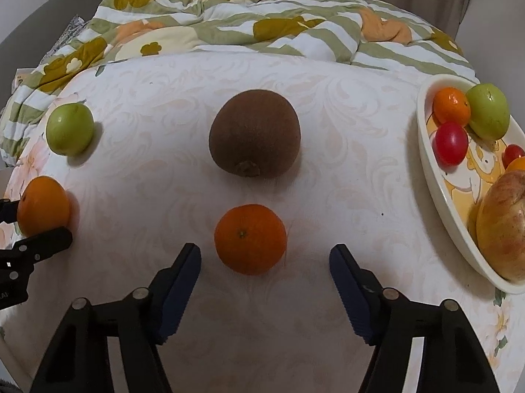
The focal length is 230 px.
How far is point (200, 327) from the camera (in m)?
0.109
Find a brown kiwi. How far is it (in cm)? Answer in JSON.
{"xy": [256, 128], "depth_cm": 11.5}
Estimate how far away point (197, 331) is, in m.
0.108
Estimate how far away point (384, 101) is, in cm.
16.9
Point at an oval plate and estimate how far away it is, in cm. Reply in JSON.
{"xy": [457, 189], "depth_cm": 12.7}
